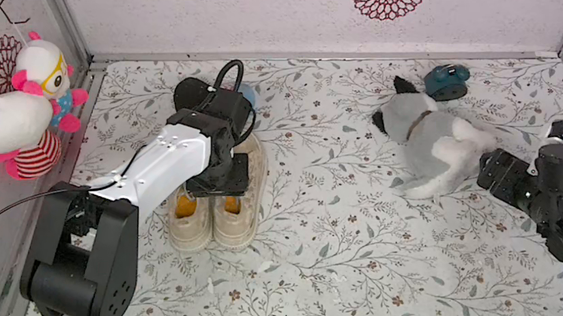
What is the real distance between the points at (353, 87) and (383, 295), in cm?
48.1
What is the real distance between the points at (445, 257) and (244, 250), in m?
0.365
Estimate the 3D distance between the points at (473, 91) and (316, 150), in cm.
40.0
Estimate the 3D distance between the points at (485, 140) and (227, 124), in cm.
51.5
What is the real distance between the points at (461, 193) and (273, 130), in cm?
40.9
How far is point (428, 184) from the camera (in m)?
0.938
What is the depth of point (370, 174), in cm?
103.1
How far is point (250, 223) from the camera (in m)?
0.913
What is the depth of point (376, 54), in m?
1.274
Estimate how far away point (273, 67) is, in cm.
122.2
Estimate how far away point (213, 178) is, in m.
0.778
